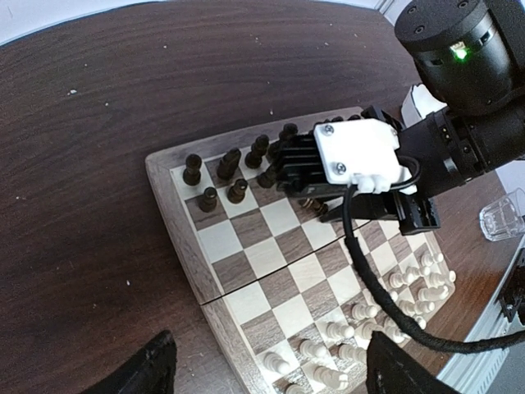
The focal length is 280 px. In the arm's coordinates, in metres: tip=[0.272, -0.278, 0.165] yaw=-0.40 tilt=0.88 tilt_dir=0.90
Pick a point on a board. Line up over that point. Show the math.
Board: pixel (272, 277)
Where the gripper would land: (223, 331)
Gap right in the image ≈ 0.042 m
Gap up in the image ≈ 0.048 m
Image right, in the arm's axes = (cos(yaw), sin(yaw)) = (cos(-0.40), sin(-0.40)) = (0.921, -0.389)
Image up, in the arm's axes = (-sin(yaw), cos(yaw)) = (0.389, 0.921)
Move = gap right * image right + gap up * image up = 0.042 * (0.921, -0.389) + 0.048 * (0.389, 0.921) = (0.057, 0.028) m
Target = tip + move = (0.272, -0.278) + (0.057, 0.028) = (0.329, -0.250) m
Length of the move = sqrt(0.057^2 + 0.028^2) = 0.064 m
Lined up already (within 0.02 m)? 0.064 >= 0.02, so no
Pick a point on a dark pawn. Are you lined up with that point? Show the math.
Dark pawn: pixel (194, 162)
Where the gripper would land: (223, 331)
Gap right in the image ≈ -0.037 m
Gap up in the image ≈ 0.130 m
Image right, in the arm's axes = (cos(yaw), sin(yaw)) = (cos(-0.40), sin(-0.40)) = (0.921, -0.389)
Image up, in the arm's axes = (-sin(yaw), cos(yaw)) = (0.389, 0.921)
Move = gap right * image right + gap up * image up = -0.037 * (0.921, -0.389) + 0.130 * (0.389, 0.921) = (0.016, 0.134) m
Target = tip + move = (0.272, -0.278) + (0.016, 0.134) = (0.288, -0.144) m
Length of the move = sqrt(0.016^2 + 0.134^2) = 0.135 m
Lined up (within 0.02 m)? 0.135 >= 0.02, so no
